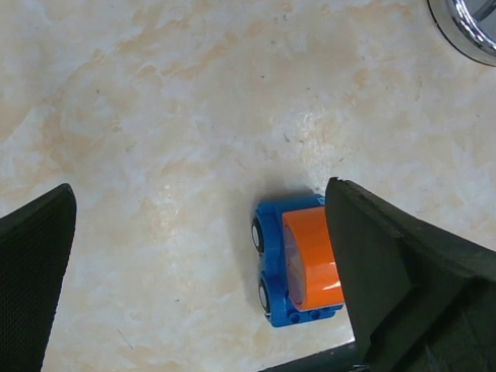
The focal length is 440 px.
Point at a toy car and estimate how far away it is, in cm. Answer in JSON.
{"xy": [299, 280], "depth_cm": 27.6}
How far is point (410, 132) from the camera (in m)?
0.341
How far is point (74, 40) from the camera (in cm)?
29.9
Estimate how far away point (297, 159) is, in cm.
33.1
